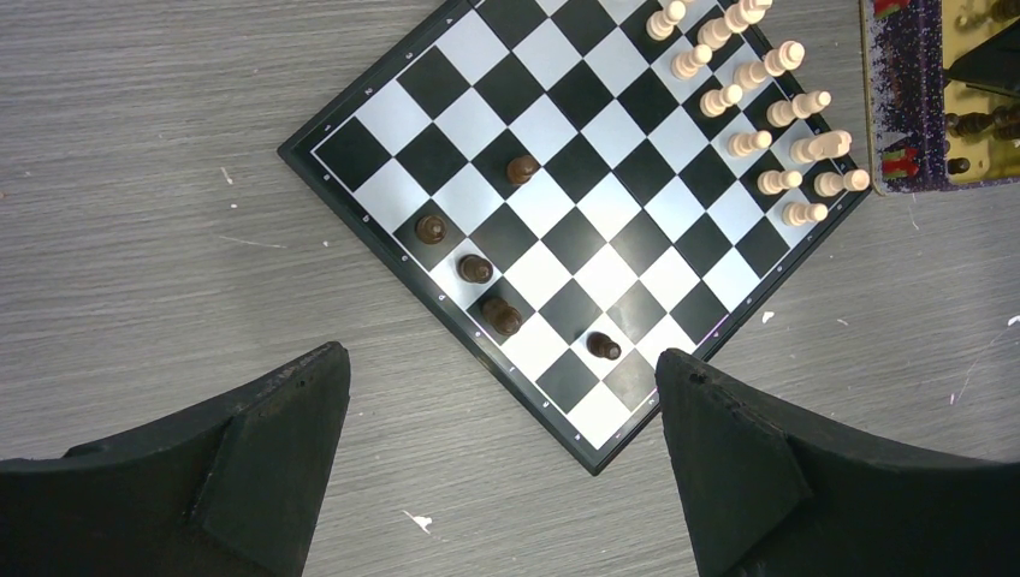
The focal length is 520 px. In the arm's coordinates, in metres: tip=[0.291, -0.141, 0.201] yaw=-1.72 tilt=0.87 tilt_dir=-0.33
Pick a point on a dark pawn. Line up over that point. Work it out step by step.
Dark pawn: at (500, 313)
Where the gripper would land: (448, 315)
Gap right in the picture ≈ 0.027 m
Gap up in the picture ≈ 0.003 m
Picture right, in the arm's axes = (cos(yaw), sin(yaw)) = (cos(-1.72), sin(-1.72)) = (-0.149, -0.989)
Picture up, in the arm's axes = (-sin(yaw), cos(yaw)) = (0.989, -0.149)
Move = gap right × picture right + gap up × picture up = 0.027 × (-0.149, -0.989) + 0.003 × (0.989, -0.149) = (-0.001, -0.027) m
Target = tip + move = (0.291, -0.141) + (-0.001, -0.027) = (0.290, -0.168) m
Distance to move = √((-0.001)² + (-0.027)²) = 0.027 m
Lined up to begin with (within 0.02 m)? 0.027 ≥ 0.02, so no
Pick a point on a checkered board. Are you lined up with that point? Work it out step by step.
Checkered board: at (639, 245)
Where the gripper would land: (448, 315)
Gap right in the picture ≈ 0.121 m
Gap up in the picture ≈ 0.043 m
Picture right, in the arm's axes = (cos(yaw), sin(yaw)) = (cos(-1.72), sin(-1.72)) = (-0.149, -0.989)
Picture up, in the arm's axes = (-sin(yaw), cos(yaw)) = (0.989, -0.149)
Move = gap right × picture right + gap up × picture up = 0.121 × (-0.149, -0.989) + 0.043 × (0.989, -0.149) = (0.024, -0.126) m
Target = tip + move = (0.291, -0.141) + (0.024, -0.126) = (0.315, -0.267) m
Distance to move = √(0.024² + (-0.126)²) = 0.128 m
Lined up (within 0.02 m)? 0.128 ≥ 0.02, so no
